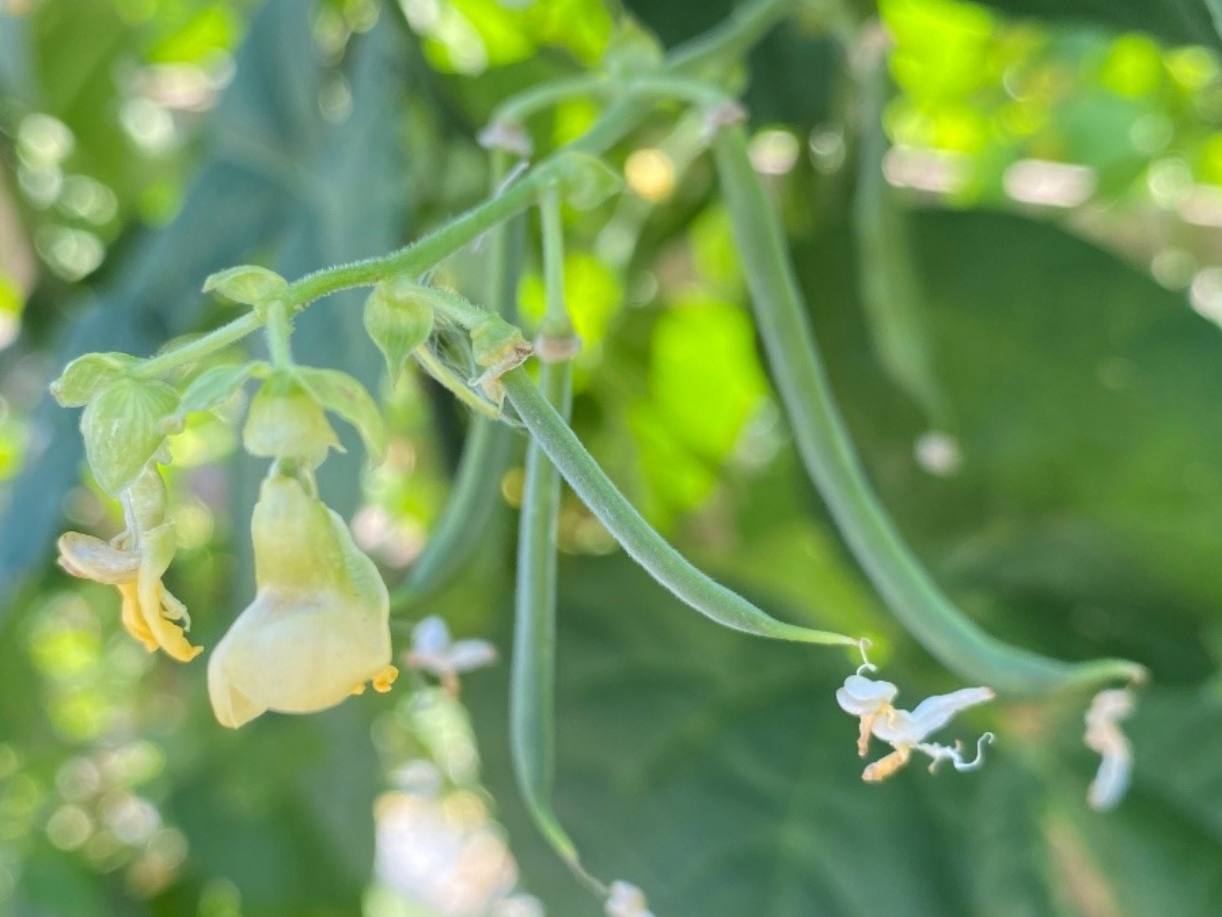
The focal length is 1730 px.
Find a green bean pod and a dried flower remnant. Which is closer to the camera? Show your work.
Green bean pod: at (847, 470), depth: about 18.6 cm
Dried flower remnant: at (137, 567), depth: about 14.1 cm
Compare the depths: 14.1 < 18.6
Closer to the camera: dried flower remnant
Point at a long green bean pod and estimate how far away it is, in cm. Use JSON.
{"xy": [542, 580], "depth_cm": 17.0}
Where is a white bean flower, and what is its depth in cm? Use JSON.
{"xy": [907, 724], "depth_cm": 14.3}
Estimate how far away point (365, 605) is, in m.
0.139
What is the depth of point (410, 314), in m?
0.139
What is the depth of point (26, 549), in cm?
25.5
